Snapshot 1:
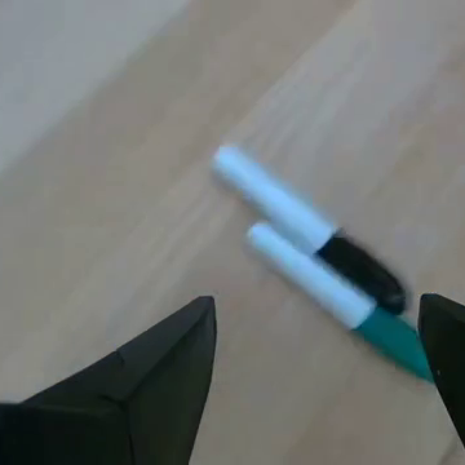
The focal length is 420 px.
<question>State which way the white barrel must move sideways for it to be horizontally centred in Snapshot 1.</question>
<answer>Left.</answer>
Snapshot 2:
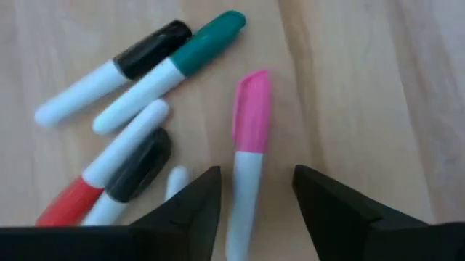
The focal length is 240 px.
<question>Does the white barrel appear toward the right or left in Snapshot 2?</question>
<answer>Left.</answer>
